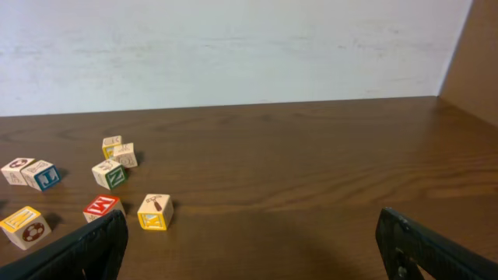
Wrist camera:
Prompt: Fingertips: closer than 20 centimetres to the blue-faced cube @ x=40, y=173? True or false?
Response: False.

